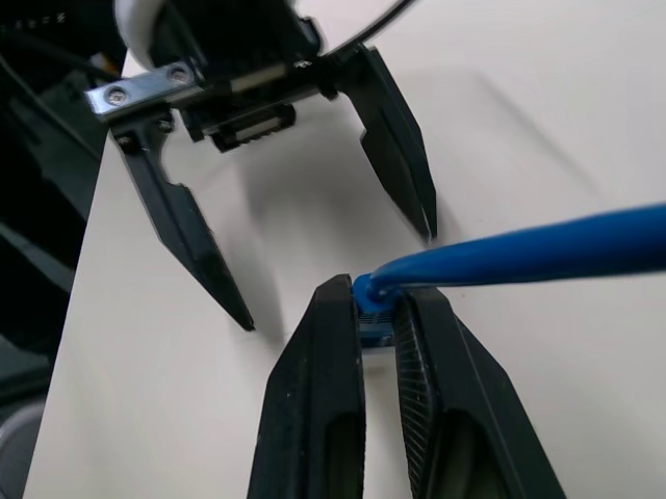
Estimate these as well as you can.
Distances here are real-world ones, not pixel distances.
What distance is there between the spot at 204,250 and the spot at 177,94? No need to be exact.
Approx. 5 centimetres
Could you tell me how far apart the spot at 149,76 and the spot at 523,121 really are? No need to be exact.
Approx. 17 centimetres
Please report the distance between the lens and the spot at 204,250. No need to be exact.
Approx. 13 centimetres
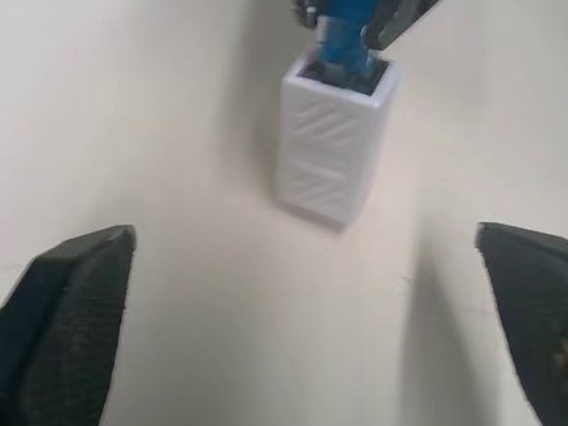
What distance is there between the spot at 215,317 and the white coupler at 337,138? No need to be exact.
Approx. 5 centimetres
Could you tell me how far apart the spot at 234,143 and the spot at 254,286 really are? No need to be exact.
Approx. 4 centimetres
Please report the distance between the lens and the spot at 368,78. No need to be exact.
Approx. 10 centimetres
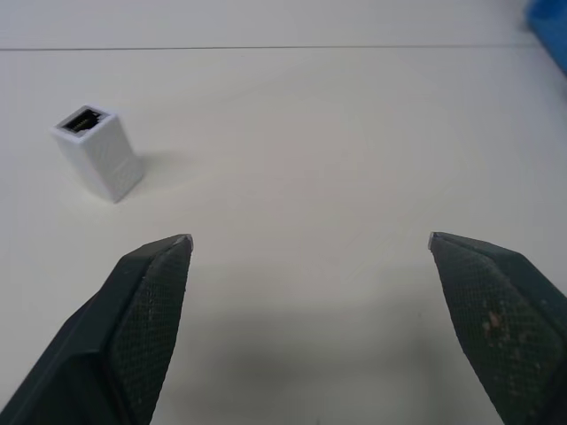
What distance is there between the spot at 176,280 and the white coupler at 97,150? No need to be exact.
Approx. 8 centimetres
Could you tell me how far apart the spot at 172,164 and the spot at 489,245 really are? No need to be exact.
Approx. 14 centimetres
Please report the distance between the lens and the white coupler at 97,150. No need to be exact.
Approx. 14 centimetres
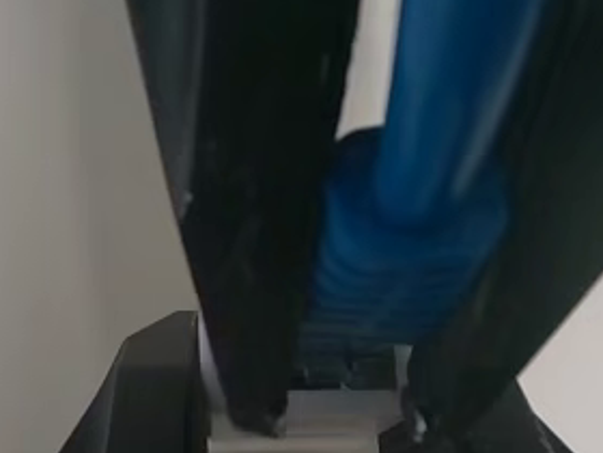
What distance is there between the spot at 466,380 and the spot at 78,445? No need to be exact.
Approx. 3 centimetres
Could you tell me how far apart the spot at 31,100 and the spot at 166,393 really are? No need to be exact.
Approx. 7 centimetres
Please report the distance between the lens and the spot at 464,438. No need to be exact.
Approx. 7 centimetres
